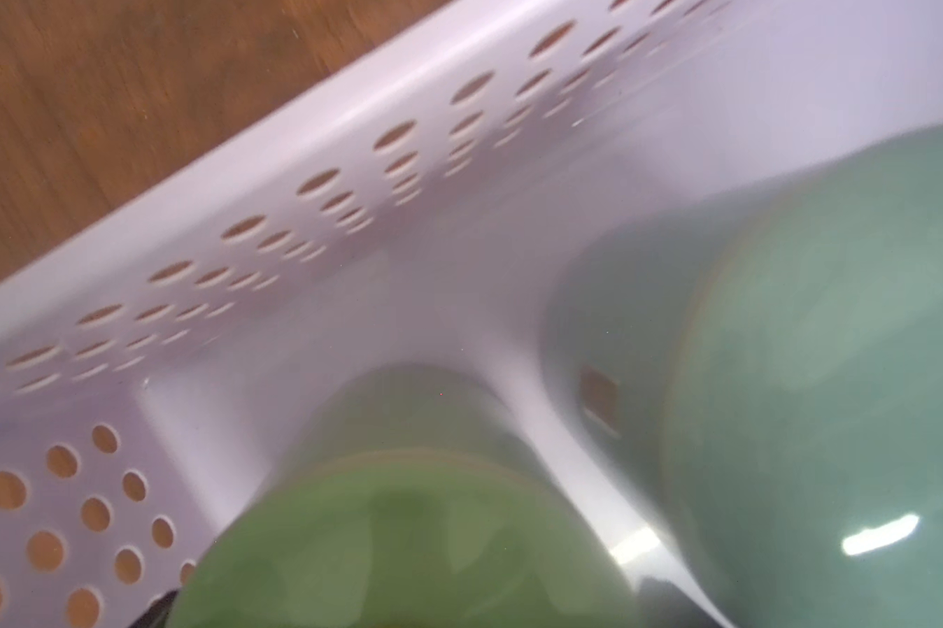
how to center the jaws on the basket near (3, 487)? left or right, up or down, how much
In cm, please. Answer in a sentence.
The move is 9.4 centimetres left and 1.2 centimetres up.

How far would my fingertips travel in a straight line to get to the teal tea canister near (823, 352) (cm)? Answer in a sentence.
It's 7.9 centimetres.

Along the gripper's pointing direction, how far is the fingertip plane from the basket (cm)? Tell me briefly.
The basket: 1.7 centimetres.

